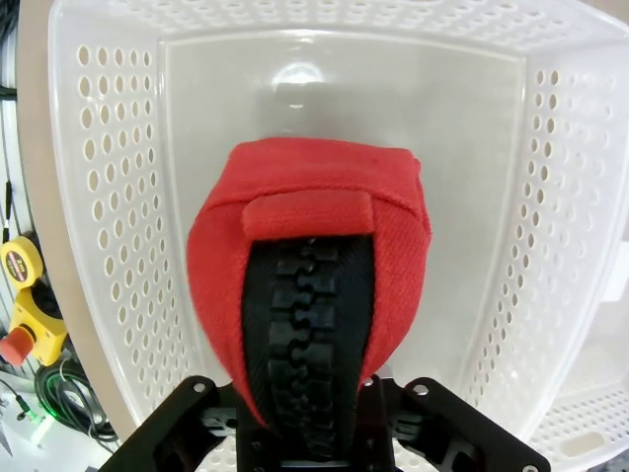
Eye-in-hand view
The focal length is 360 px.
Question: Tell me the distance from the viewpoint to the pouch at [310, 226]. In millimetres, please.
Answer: 75 millimetres

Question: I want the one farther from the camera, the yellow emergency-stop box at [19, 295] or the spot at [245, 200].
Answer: the yellow emergency-stop box at [19, 295]

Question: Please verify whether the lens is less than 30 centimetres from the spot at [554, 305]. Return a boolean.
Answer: true

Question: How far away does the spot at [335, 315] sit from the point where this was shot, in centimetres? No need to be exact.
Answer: 7 centimetres

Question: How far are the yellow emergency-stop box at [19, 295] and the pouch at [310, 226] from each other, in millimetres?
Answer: 435 millimetres

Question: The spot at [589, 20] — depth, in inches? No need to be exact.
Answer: 3 inches

